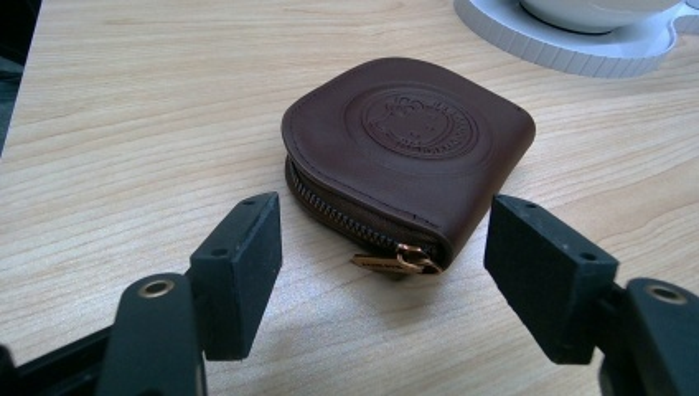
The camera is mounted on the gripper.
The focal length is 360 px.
**Tell me the distance between the camera and the point at (x=447, y=129).**
Roughly 14.6cm

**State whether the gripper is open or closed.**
The gripper is open.

**what is distance between the brown zip pouch seen at (x=408, y=144) and the point at (x=548, y=38)**
Roughly 18.4cm

**Which one is more distant from the lens: the point at (x=533, y=18) or the point at (x=338, y=101)?**
The point at (x=533, y=18)

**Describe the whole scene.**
A dark brown zip pouch with an embossed round emblem lies on a light wood-grain surface. Two black gripper jaws reach in from the bottom of the view, one on each side. Part of a pale round object with a ridged edge is visible at the top right.

**I want to know how far the brown zip pouch seen at (x=408, y=144) is from the camera.**
Roughly 13.7cm

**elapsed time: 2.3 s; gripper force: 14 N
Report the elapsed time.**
2.3 s

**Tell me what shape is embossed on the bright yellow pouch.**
The pouch is dark brown, not yellow; its emblem is round.

